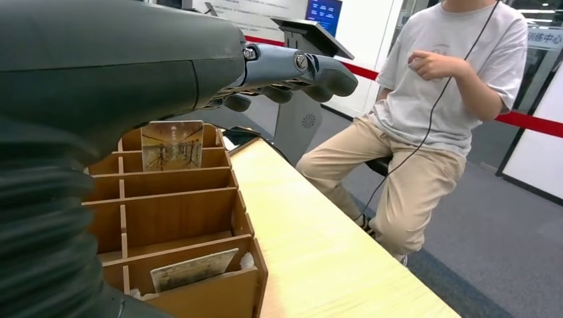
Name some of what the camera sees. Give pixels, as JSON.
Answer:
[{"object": "box", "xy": [179, 212]}]

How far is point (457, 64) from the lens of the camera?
0.694 meters
